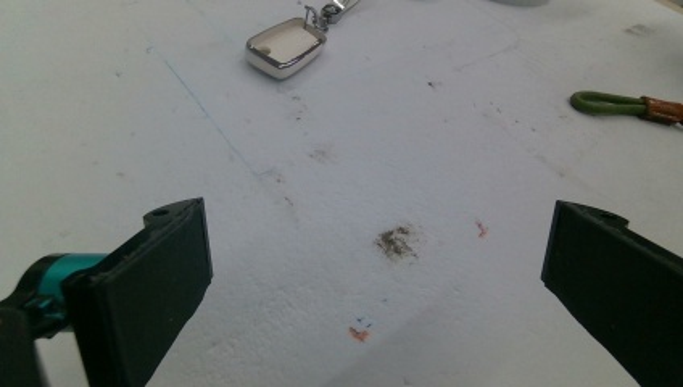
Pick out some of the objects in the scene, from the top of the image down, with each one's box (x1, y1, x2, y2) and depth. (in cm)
1. silver metal keychain: [246, 0, 359, 79]; 27.1 cm
2. green cord loop: [570, 92, 646, 116]; 30.1 cm

